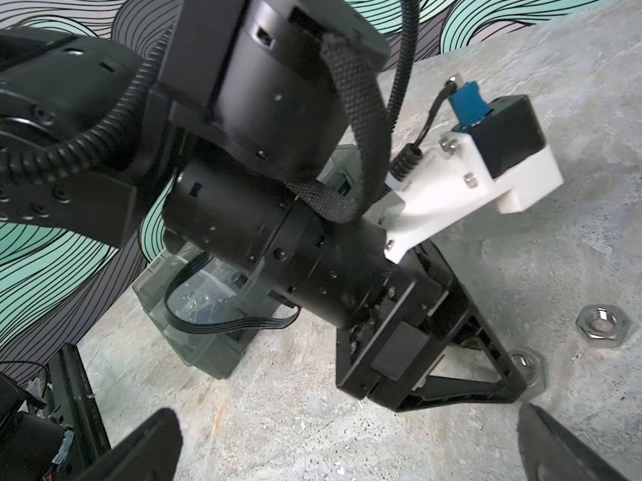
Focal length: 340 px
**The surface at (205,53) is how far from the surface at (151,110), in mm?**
approx. 30 millimeters

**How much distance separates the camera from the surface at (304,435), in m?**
approx. 0.269 meters

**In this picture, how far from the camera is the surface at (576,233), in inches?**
approx. 9.4 inches

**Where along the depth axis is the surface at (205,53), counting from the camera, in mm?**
approx. 123 millimeters

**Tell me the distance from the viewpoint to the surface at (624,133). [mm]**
approx. 266 millimeters

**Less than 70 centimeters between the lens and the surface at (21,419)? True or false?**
true

